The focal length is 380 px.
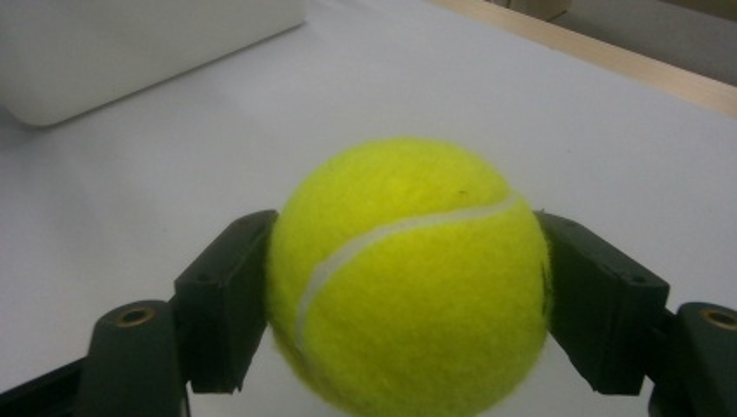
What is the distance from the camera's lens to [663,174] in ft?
0.828

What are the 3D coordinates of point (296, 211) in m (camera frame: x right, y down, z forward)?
(-0.016, 0.001, 0.084)

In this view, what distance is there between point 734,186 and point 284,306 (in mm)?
307

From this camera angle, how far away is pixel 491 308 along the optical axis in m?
0.073

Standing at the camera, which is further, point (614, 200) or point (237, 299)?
point (614, 200)

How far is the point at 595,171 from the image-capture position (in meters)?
0.255

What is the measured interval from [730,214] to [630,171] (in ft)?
0.192

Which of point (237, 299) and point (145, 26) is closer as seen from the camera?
point (237, 299)

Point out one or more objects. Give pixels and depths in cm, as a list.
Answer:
- ball [409,278]: 7.1 cm

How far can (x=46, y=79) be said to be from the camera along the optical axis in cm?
26.1

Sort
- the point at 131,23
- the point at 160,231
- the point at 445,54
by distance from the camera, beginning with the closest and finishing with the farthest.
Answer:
1. the point at 160,231
2. the point at 131,23
3. the point at 445,54

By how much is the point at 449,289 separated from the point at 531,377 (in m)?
0.132

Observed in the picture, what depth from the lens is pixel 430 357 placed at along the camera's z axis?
7.1 centimetres

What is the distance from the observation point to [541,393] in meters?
0.168

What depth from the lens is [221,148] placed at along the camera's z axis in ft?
0.892

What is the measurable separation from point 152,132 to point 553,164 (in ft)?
0.960

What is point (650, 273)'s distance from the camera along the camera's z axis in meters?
0.069

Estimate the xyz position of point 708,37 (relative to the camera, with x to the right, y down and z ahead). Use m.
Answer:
(1.577, -0.792, 1.743)
